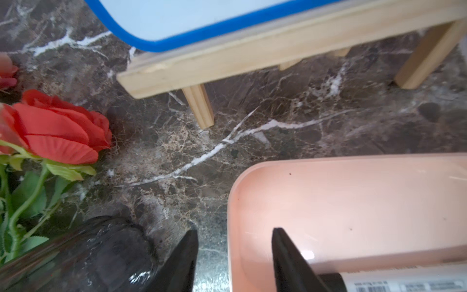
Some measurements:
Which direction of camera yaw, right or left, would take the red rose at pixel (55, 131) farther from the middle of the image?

right

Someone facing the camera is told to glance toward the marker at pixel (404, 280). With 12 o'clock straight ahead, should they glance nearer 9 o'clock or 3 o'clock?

9 o'clock

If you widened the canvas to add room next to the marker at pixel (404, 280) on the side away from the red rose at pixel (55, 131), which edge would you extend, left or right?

right

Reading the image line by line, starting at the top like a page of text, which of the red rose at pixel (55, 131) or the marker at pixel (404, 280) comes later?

the marker

